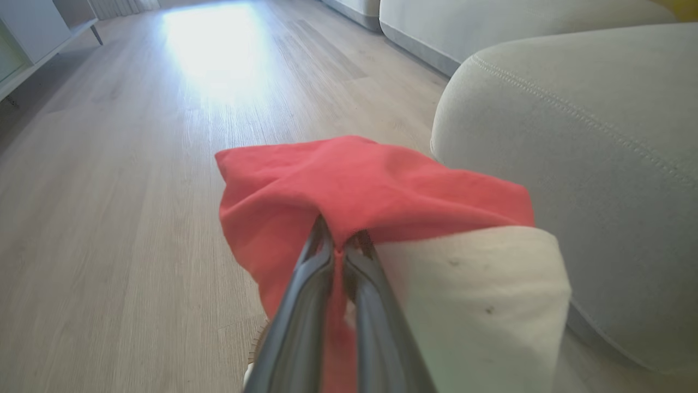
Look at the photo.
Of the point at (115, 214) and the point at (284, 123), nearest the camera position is the point at (115, 214).
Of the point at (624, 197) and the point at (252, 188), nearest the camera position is the point at (252, 188).
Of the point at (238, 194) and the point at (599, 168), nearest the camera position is the point at (238, 194).
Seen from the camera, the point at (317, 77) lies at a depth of 125.5cm.
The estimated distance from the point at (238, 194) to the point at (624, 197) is 41.2cm.
